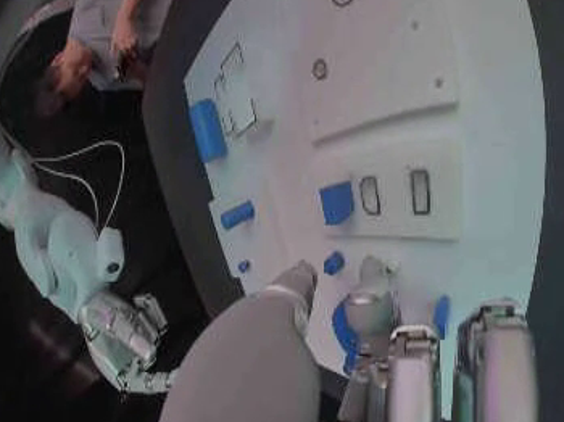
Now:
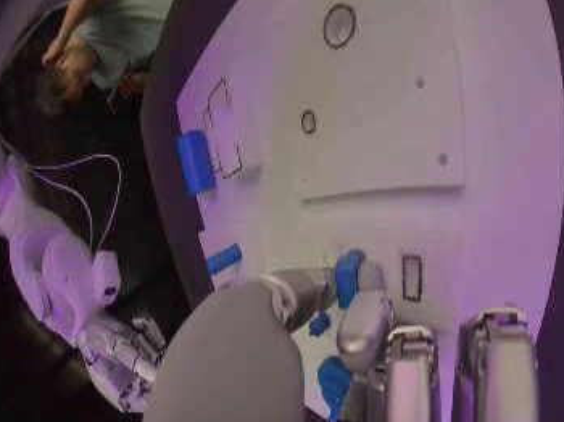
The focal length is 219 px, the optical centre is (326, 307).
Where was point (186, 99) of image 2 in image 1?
[195, 72]
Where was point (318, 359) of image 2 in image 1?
[333, 302]
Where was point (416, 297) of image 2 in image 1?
[425, 209]
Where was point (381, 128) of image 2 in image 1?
[384, 64]
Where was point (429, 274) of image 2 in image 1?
[435, 185]
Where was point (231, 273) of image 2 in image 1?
[243, 230]
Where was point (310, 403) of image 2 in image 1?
[322, 358]
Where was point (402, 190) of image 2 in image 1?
[405, 116]
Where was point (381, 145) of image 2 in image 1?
[385, 78]
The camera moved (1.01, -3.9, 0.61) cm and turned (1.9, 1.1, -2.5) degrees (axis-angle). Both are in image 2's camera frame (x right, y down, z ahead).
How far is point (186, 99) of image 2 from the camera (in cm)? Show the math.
Same point in image 1: (195, 72)
Lens distortion: too large to triangulate
Estimated depth ≈ 19.7 cm
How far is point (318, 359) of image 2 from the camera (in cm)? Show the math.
Same point in image 1: (333, 302)
Lens distortion: too large to triangulate
Estimated depth ≈ 23.3 cm
